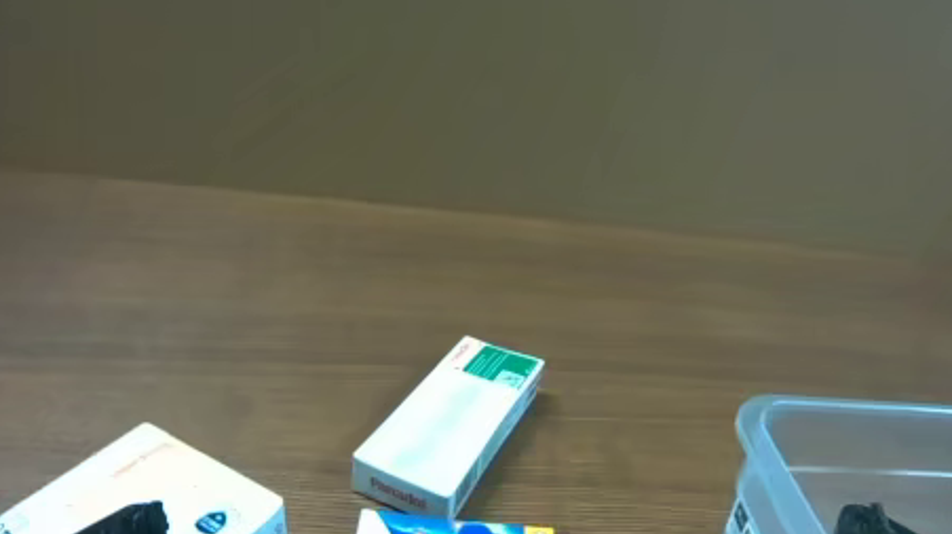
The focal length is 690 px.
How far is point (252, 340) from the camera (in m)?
0.411
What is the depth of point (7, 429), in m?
0.324
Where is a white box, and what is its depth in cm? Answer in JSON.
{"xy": [421, 463], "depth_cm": 30.5}
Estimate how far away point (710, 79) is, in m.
0.568
